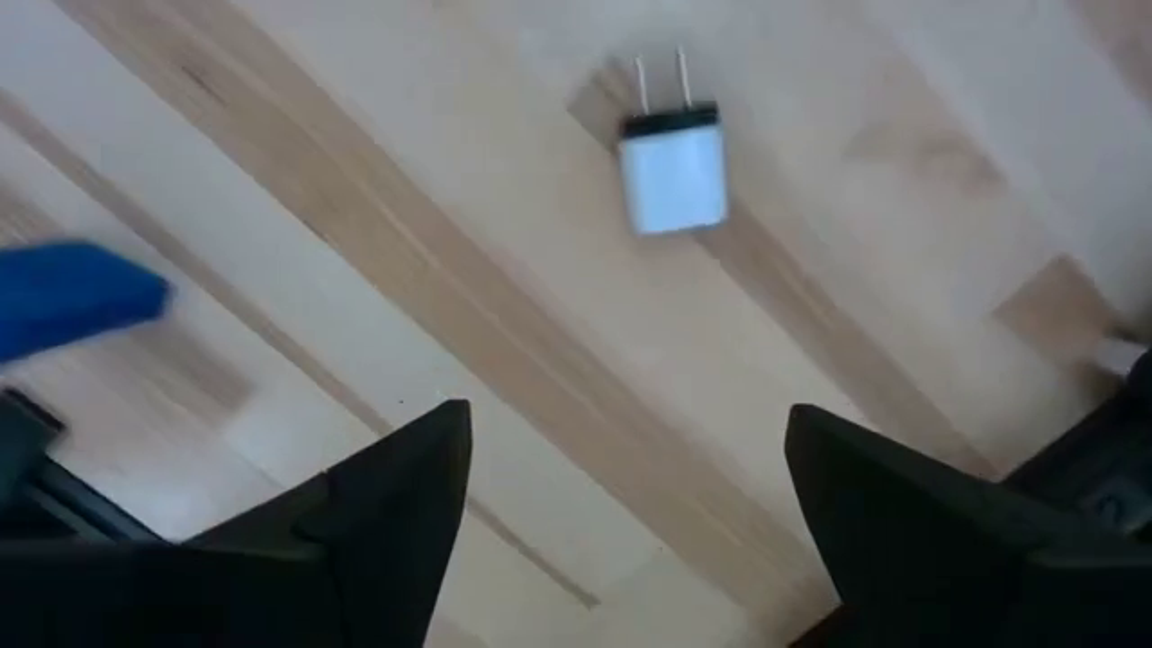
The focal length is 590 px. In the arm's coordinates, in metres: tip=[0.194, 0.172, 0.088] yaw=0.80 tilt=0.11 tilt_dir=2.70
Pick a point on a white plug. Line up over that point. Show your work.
White plug: at (672, 162)
Where the gripper would land: (617, 307)
Gap right in the image ≈ 0.014 m
Gap up in the image ≈ 0.049 m
Image right, in the arm's axes = (cos(yaw), sin(yaw)) = (cos(0.80), sin(0.80)) = (0.697, 0.717)
Image up, in the arm's axes = (-sin(yaw), cos(yaw)) = (-0.717, 0.697)
Move = gap right · image right + gap up · image up = 0.014 · (0.697, 0.717) + 0.049 · (-0.717, 0.697) = (-0.025, 0.044) m
Goal = tip + move = (0.194, 0.172) + (-0.025, 0.044) = (0.169, 0.216) m
Length of the move = √((-0.025)² + 0.044²) = 0.051 m
Lined up already (within 0.02 m)? 0.051 ≥ 0.02, so no
